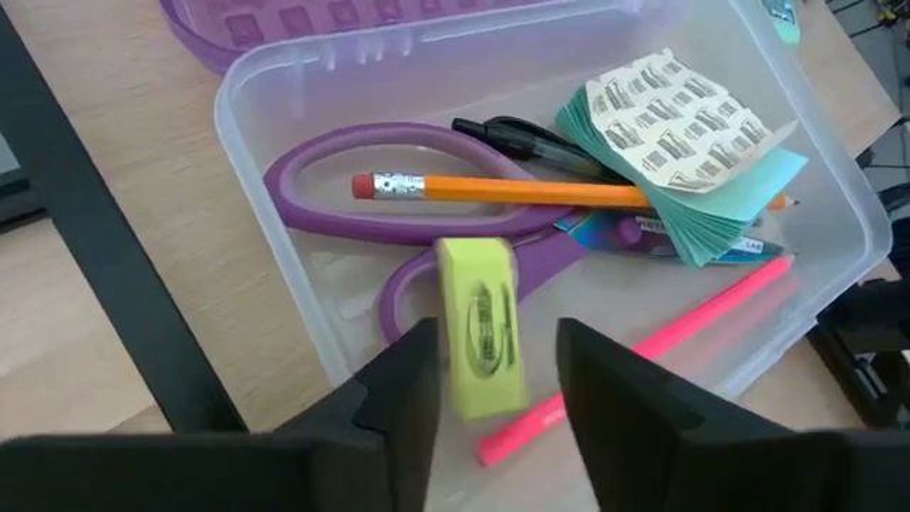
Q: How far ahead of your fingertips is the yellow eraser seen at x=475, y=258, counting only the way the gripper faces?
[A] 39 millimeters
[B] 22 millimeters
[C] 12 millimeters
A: [B] 22 millimeters
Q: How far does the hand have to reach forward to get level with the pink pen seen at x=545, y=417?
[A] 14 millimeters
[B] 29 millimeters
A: [A] 14 millimeters
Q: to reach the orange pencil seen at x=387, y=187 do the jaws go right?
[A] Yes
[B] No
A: [B] No
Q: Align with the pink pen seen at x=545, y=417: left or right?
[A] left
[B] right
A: [B] right
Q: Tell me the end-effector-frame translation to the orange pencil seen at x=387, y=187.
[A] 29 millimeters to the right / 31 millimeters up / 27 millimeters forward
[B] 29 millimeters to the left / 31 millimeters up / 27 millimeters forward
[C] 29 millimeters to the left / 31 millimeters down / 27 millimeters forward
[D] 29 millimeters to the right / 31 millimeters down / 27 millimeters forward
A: [B] 29 millimeters to the left / 31 millimeters up / 27 millimeters forward
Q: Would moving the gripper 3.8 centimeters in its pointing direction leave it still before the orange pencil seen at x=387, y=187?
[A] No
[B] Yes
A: [A] No
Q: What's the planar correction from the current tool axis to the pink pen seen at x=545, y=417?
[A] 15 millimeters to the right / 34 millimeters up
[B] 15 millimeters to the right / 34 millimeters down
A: [B] 15 millimeters to the right / 34 millimeters down
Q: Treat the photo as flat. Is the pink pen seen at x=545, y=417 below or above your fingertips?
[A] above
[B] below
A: [B] below
